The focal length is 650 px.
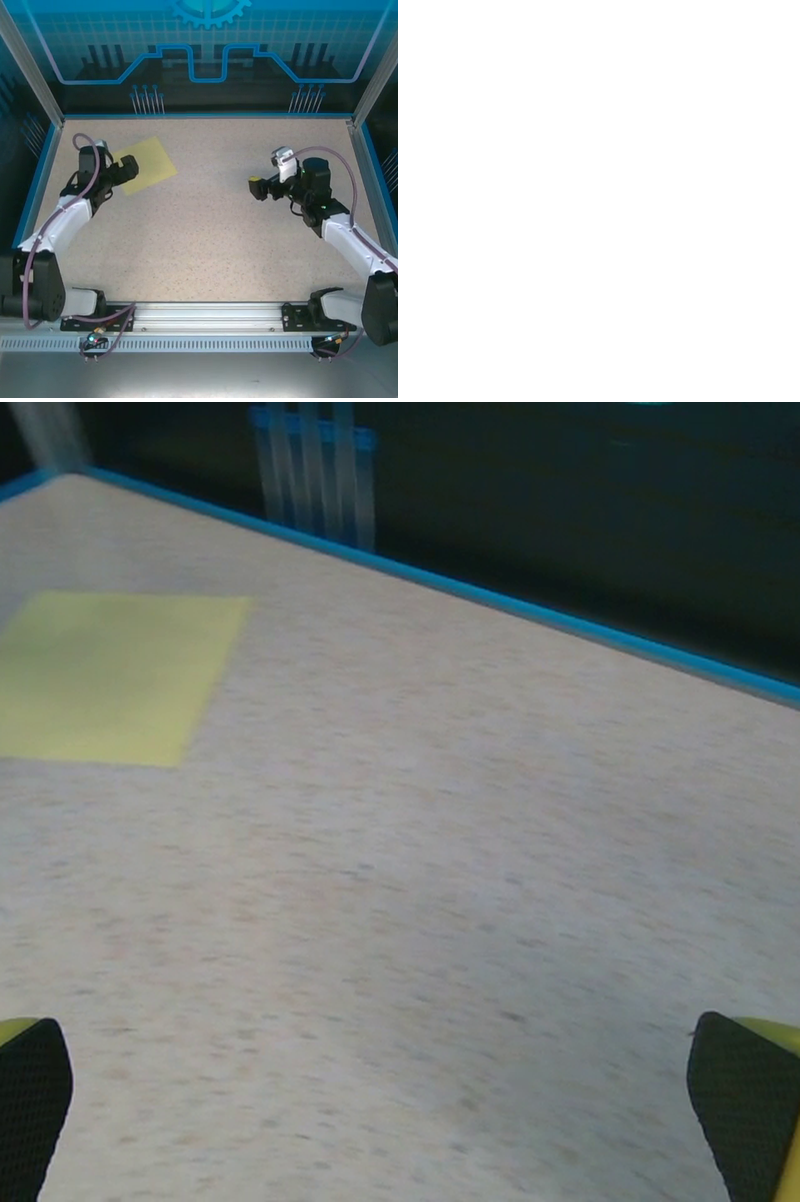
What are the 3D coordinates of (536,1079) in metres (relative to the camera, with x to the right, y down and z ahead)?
(0.057, 0.117, 0.276)

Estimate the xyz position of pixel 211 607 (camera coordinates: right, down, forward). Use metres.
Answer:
(-0.154, -0.158, 0.526)

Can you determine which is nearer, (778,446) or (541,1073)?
(541,1073)

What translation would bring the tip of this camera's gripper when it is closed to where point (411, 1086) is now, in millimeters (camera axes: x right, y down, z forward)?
(7, 85, 182)

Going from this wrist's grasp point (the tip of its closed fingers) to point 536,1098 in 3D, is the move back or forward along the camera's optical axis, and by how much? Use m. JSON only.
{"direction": "forward", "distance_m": 0.179}

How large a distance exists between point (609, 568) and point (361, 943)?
0.338 m

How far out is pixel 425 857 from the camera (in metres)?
0.354

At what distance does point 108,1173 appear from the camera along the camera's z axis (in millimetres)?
252

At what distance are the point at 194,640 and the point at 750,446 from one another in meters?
0.387

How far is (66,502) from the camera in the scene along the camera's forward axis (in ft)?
2.196

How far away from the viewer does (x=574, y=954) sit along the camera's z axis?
31.5 cm

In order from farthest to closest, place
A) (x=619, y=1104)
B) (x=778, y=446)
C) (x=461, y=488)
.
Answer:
(x=461, y=488)
(x=778, y=446)
(x=619, y=1104)

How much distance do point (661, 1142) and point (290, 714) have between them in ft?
1.035

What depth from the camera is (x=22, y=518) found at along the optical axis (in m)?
0.649

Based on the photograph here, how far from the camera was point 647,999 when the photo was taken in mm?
299

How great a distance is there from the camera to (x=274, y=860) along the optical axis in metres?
0.355

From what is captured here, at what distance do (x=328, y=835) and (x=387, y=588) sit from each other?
0.261 meters

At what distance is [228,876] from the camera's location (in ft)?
1.143

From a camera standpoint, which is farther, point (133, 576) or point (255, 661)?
point (133, 576)

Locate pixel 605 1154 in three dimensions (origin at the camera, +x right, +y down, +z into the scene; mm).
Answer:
(81, 139, 257)

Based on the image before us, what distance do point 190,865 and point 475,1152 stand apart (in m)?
0.203

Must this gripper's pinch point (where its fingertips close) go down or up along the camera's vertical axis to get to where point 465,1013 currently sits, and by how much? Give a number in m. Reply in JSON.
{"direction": "down", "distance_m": 0.060}

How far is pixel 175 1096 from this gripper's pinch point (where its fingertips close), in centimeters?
22.2

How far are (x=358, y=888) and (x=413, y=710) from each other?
5.73 inches

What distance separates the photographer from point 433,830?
1.204ft

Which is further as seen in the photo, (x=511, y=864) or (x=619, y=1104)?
(x=511, y=864)

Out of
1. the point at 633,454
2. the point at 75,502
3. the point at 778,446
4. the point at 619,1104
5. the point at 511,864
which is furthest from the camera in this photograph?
the point at 75,502
